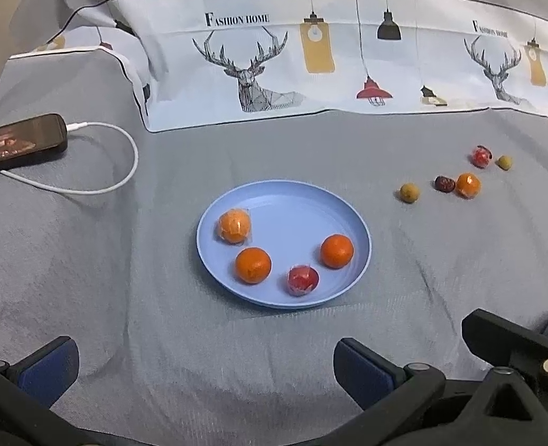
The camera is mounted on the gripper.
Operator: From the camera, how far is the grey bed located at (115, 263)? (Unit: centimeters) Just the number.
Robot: 36.3
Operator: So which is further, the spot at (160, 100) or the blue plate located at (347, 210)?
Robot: spot at (160, 100)
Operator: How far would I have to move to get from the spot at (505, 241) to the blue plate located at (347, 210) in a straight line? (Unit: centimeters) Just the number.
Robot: 24.0
